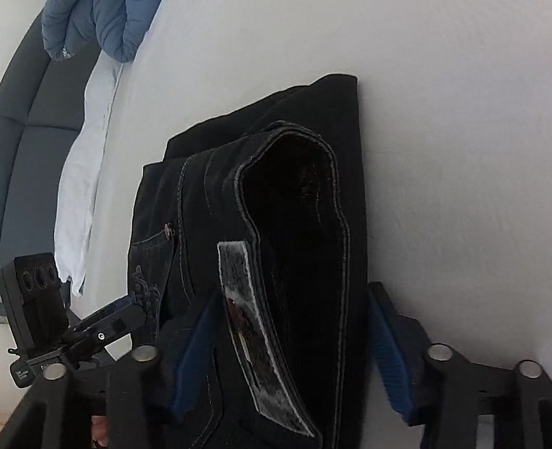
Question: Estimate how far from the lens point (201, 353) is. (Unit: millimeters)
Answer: About 91 millimeters from the camera.

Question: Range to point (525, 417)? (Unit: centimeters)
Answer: Point (525, 417) sits about 4.8 centimeters away.

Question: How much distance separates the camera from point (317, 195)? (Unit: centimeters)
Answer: I'd estimate 11.9 centimeters.

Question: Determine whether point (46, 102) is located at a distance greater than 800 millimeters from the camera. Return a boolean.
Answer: true

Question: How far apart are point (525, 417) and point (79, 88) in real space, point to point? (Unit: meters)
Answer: approx 2.366 meters

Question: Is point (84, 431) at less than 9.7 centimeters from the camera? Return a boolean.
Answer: true

